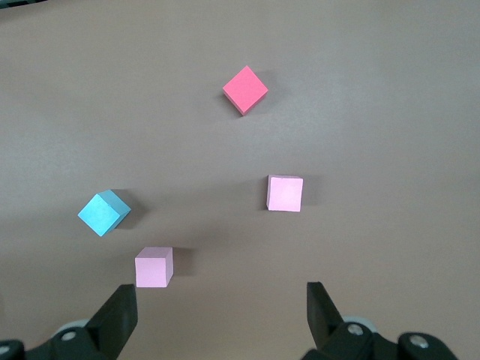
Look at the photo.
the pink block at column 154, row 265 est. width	74 millimetres
